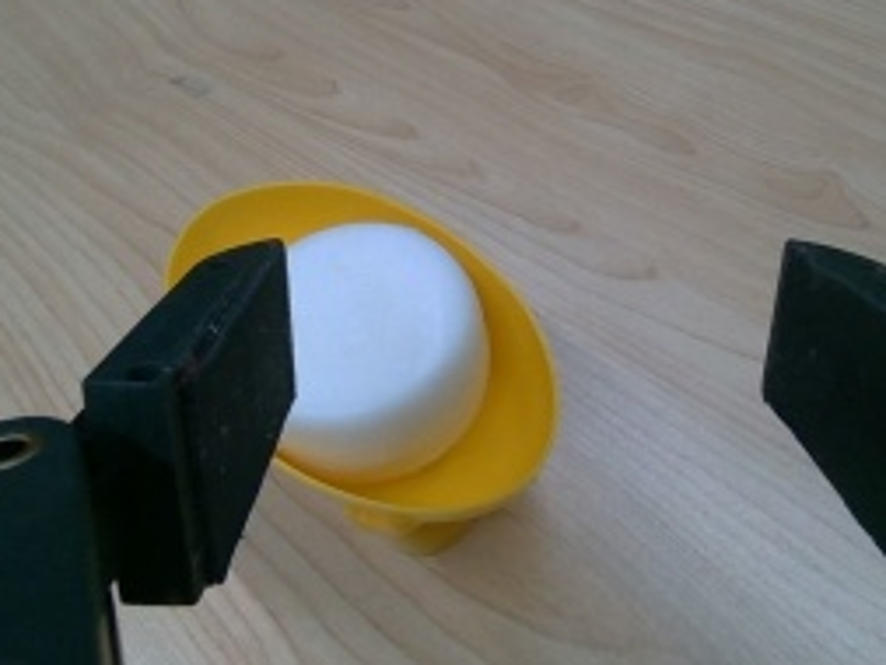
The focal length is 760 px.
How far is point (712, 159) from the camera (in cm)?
29.1
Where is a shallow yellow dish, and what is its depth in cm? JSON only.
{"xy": [421, 505], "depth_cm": 17.9}
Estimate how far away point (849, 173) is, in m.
0.280
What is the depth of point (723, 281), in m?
0.257
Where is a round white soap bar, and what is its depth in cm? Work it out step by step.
Position in the image: (383, 302)
Edges: (382, 478), (391, 226)
Size in pixels = sqrt((391 - 382)^2 + (478 - 226)^2) = 252 px
True size: about 6.5 cm
Distance = focal length * true size / size in pixels = 760 * 6.5 / 252 = 19.6 cm
